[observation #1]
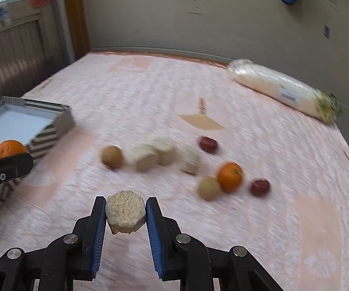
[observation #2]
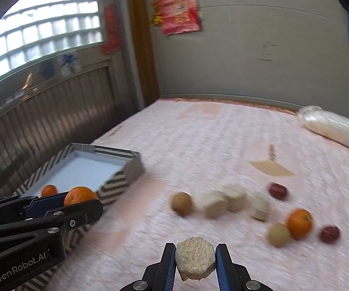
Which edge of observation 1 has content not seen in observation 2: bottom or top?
bottom
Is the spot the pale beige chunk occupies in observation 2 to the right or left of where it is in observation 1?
right
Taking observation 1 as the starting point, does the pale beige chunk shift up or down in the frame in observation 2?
down
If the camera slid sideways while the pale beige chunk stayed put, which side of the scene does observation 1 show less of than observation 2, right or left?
left
